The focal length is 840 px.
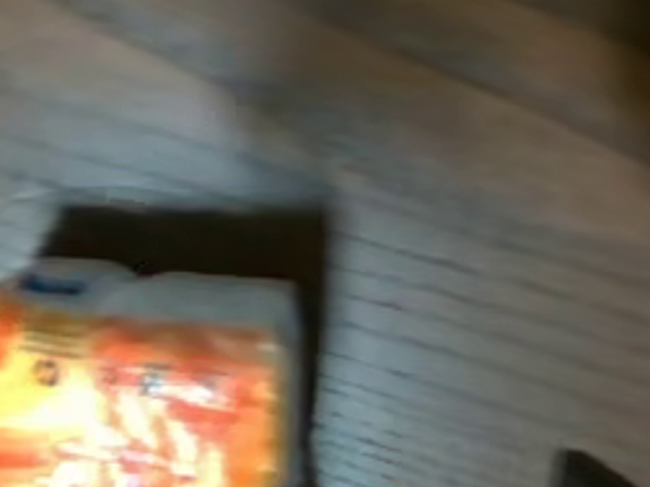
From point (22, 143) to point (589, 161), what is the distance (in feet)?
0.313

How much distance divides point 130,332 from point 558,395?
0.247ft

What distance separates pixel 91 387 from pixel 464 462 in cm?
7.1

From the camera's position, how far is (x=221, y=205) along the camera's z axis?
0.145m

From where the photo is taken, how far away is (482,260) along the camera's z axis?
14.4 centimetres

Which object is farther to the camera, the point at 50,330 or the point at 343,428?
the point at 343,428

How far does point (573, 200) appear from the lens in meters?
0.139

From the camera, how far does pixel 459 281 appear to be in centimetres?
14.6

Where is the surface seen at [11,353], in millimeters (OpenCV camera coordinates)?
(-50, 17, 128)

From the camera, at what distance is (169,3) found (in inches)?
5.27

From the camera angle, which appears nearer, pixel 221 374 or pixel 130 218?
pixel 221 374

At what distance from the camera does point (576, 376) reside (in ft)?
0.492

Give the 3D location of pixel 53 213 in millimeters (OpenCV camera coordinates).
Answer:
(-50, -5, 149)

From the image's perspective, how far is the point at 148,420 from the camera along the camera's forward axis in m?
0.127

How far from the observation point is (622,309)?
0.145m

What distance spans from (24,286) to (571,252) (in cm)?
9.0

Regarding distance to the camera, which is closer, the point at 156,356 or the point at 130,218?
the point at 156,356

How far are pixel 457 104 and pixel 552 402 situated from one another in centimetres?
5.6

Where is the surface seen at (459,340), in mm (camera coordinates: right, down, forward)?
(23, 17, 150)

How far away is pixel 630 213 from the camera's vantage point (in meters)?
0.139
